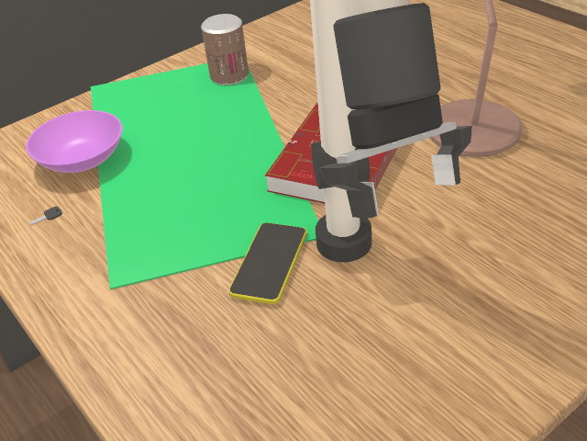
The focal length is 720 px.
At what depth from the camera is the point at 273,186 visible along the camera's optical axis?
42.52 inches

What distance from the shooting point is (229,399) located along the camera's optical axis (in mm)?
814

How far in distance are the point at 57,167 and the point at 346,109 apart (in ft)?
1.706

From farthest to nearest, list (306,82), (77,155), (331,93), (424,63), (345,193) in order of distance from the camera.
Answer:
(306,82) > (77,155) > (345,193) > (331,93) > (424,63)

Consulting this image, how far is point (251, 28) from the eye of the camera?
4.973 ft

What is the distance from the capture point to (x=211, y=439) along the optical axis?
776mm

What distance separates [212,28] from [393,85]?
0.838 m

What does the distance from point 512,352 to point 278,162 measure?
44.9 centimetres

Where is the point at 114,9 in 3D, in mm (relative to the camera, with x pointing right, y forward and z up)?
(-389, 1559, 456)

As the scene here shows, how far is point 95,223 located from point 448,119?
0.580 metres

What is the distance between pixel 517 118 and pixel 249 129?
1.446 feet

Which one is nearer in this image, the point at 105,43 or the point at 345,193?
the point at 345,193

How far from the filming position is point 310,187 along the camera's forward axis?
105.1 cm

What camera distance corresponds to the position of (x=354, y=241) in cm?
93.9

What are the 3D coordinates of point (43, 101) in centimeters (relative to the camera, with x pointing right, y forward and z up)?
(-54.1, 155.6, 25.7)

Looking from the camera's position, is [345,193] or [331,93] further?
[345,193]

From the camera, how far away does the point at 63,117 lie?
1221 millimetres

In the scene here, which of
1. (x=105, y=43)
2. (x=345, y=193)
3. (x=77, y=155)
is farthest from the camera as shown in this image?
(x=105, y=43)

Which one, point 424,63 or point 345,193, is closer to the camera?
point 424,63

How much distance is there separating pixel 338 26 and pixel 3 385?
1.616 m

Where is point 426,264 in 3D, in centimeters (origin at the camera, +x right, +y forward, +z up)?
(17.6, 94.9, -5.7)

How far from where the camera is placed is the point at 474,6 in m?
1.508

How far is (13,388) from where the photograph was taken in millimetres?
1816
